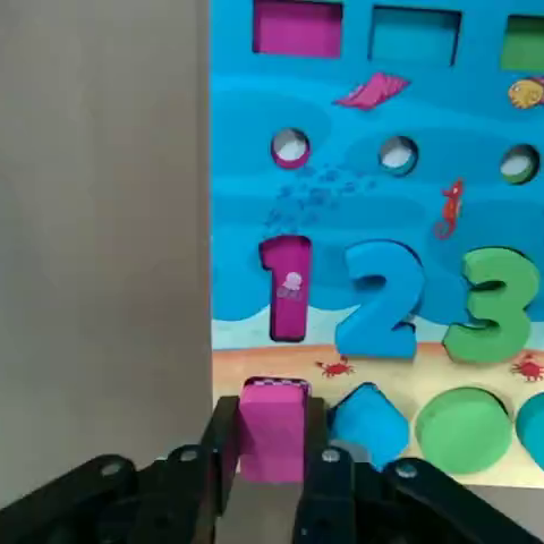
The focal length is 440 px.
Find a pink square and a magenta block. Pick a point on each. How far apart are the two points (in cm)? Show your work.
Pink square: pixel (306, 28), depth ≈ 12.0 cm
Magenta block: pixel (270, 408), depth ≈ 14.2 cm
Offset in the image plane ≈ 11.1 cm
Depth offset = 14.2 - 12.0 = 2.2 cm
Distance = √(offset in the image plane² + depth offset²) = √(11.1² + 2.2²) = 11.3 cm
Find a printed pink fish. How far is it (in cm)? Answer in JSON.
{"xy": [381, 87], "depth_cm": 12.5}
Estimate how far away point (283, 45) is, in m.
0.122
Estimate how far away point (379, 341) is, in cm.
14.9
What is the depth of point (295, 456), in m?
0.146
